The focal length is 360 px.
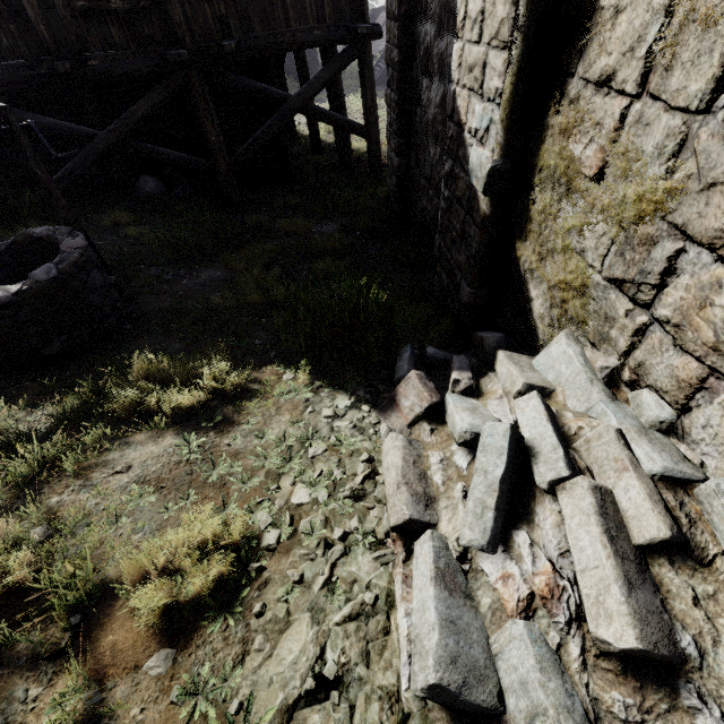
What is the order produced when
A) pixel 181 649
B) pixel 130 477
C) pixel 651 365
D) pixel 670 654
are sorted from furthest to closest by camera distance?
pixel 130 477, pixel 651 365, pixel 181 649, pixel 670 654

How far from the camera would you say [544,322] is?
3.24m

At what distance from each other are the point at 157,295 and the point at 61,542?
435 cm

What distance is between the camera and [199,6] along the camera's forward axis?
25.0ft

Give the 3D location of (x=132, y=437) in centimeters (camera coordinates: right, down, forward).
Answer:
(-192, 63, 303)

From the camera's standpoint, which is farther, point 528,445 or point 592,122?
point 592,122

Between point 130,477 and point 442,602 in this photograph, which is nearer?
point 442,602

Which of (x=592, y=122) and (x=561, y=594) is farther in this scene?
(x=592, y=122)

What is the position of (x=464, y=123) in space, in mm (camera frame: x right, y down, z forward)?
(1012, -2354, 3578)

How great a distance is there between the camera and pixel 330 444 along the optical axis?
296 centimetres

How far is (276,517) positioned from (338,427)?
3.09 feet

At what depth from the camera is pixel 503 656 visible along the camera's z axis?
1582 mm

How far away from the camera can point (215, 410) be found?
3354mm

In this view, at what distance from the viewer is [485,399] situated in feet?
9.33

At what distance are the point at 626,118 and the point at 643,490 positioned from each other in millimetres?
2080

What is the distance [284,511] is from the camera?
2432 mm

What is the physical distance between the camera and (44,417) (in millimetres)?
3188

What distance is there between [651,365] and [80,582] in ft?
11.3

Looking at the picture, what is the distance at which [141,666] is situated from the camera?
1.73 metres

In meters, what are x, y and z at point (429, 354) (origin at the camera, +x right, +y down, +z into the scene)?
(0.68, -0.07, 3.67)

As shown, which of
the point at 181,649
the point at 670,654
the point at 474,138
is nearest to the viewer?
the point at 670,654

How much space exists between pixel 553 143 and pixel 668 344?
5.56 ft

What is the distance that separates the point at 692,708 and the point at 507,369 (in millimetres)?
1998
